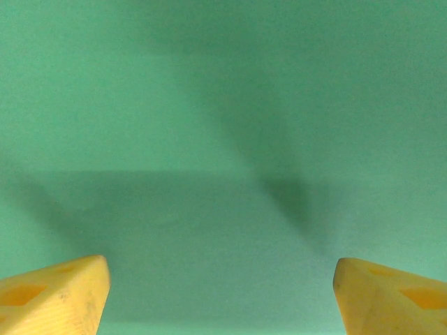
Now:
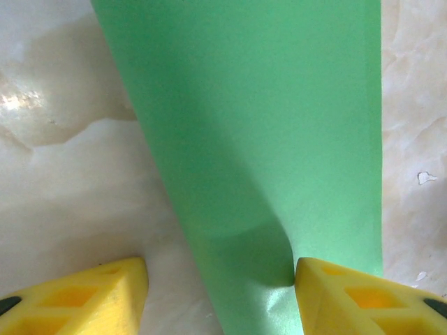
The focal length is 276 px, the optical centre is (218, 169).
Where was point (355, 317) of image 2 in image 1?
on the gripper
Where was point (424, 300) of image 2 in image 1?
on the gripper
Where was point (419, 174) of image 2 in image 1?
out of view
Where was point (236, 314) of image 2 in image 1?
out of view
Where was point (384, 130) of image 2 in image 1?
out of view
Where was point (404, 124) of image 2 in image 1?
out of view
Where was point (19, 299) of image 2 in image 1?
on the gripper
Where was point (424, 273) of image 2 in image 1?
out of view
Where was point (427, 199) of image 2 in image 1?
out of view
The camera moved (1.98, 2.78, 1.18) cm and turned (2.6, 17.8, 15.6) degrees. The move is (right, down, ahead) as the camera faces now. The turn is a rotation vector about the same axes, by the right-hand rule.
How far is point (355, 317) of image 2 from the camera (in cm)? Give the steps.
Same point in image 1: it moves with the camera, so can't triangulate
Depth by eye ≈ 5.7 cm
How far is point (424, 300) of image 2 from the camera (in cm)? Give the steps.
Same point in image 1: it moves with the camera, so can't triangulate
Depth by eye ≈ 6.3 cm
